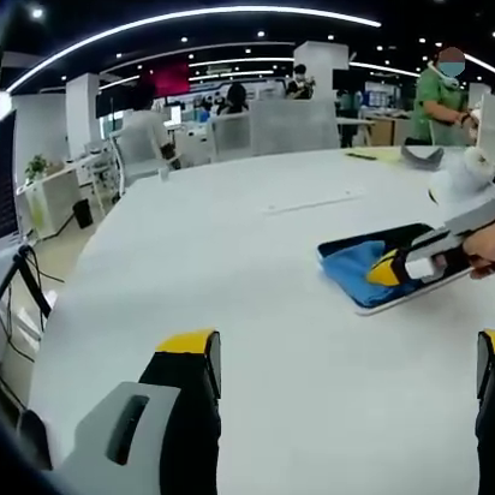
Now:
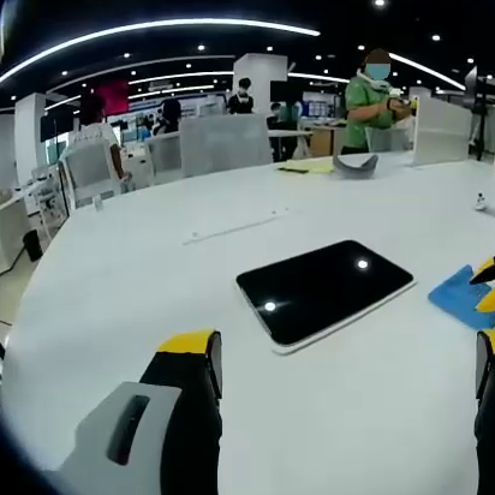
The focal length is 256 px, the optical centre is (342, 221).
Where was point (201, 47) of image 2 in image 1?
[260, 33]
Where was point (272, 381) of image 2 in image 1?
[349, 340]
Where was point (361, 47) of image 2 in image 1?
[422, 40]
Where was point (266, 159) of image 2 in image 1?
[332, 144]
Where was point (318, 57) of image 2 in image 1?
[380, 47]
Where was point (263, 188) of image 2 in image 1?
[333, 170]
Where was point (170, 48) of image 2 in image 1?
[228, 34]
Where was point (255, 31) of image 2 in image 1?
[315, 20]
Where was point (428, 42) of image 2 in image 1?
[488, 39]
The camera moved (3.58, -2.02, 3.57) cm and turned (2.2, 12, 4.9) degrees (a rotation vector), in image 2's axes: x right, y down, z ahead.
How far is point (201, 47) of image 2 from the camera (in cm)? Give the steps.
In image 1: (260, 33)
Lens distortion: too large to triangulate
Estimated depth: about 399.7 cm
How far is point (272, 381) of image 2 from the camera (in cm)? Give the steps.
In image 1: (349, 340)
Lens distortion: too large to triangulate
Estimated depth: about 21.1 cm
